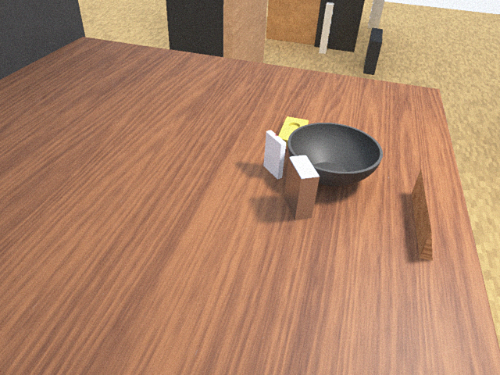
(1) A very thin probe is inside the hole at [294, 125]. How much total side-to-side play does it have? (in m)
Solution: 0.02
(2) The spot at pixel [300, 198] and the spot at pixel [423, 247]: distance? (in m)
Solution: 0.17
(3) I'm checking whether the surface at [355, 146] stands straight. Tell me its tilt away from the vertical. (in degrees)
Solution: 33
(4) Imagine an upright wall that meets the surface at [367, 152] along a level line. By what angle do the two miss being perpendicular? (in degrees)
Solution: 60
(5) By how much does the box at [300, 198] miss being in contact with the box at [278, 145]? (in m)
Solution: 0.05
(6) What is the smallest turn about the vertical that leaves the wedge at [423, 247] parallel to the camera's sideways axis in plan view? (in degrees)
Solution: 77
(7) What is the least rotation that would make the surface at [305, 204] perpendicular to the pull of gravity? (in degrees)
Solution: 90
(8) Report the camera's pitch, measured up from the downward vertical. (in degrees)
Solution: 52
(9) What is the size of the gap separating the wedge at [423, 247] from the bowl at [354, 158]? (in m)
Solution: 0.06
